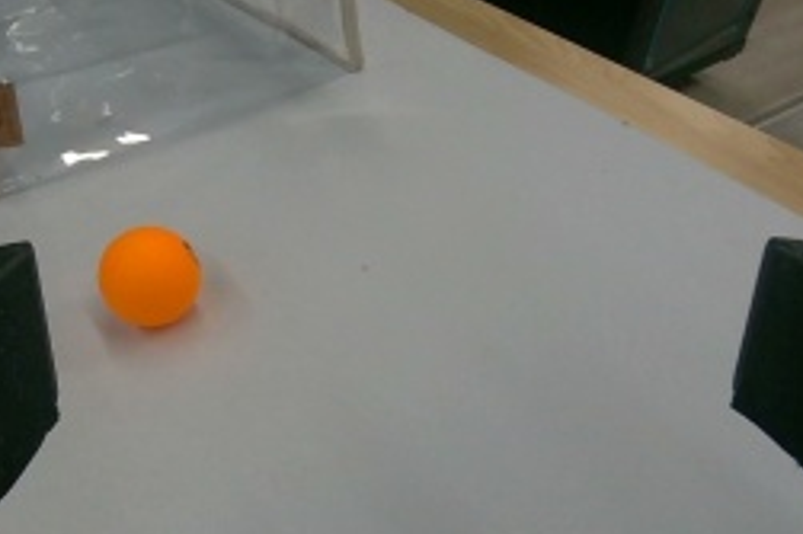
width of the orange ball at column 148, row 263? Roughly 3.8 cm.
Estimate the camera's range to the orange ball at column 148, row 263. Roughly 26.4 cm.
